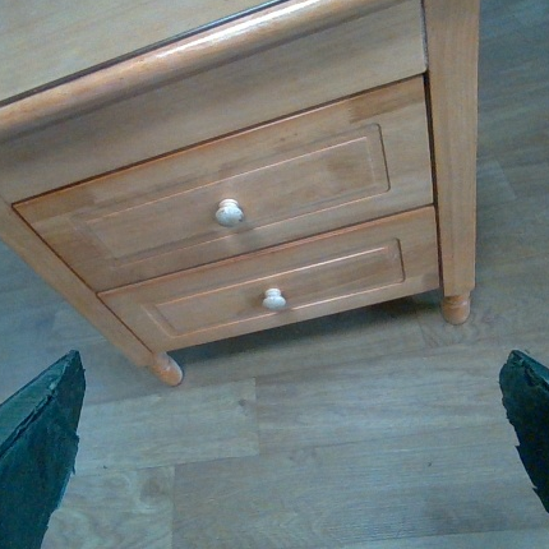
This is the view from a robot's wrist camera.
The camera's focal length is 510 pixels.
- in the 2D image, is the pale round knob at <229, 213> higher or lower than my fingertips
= higher
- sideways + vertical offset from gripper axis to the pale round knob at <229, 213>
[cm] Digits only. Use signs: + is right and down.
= (-1.9, 13.1)
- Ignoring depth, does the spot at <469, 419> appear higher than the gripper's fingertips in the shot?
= no
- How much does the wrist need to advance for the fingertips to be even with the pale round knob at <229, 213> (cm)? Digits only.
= 33.4
